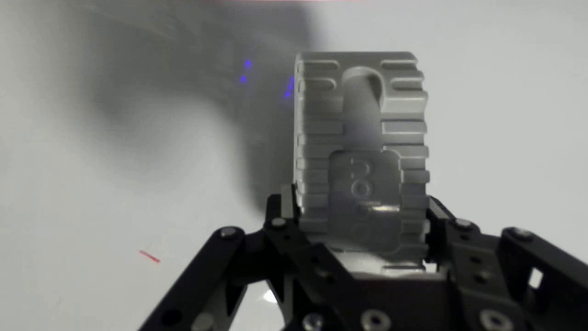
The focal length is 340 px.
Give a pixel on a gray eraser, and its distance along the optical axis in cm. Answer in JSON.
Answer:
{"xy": [363, 160], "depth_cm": 13.1}

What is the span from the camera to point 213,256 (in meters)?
0.103

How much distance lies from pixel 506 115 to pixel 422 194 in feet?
0.707

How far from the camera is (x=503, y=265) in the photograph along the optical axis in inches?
4.70

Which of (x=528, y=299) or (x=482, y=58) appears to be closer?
(x=528, y=299)

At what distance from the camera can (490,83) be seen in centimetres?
29.1

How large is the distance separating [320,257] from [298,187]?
4.2 cm

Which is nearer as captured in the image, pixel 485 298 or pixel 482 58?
pixel 485 298

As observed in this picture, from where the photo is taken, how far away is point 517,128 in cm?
29.3

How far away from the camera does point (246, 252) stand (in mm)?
114

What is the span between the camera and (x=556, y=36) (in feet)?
0.995

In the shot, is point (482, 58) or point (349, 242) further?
point (482, 58)

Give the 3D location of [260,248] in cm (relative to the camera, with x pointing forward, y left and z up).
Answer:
(11.7, 1.2, -2.9)

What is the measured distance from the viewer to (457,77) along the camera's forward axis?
0.939ft

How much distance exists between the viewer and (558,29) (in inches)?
11.97

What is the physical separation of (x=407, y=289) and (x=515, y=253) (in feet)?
0.165

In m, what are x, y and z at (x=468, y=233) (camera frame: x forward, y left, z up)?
(0.122, -0.064, -0.025)

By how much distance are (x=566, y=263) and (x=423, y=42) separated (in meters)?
0.223
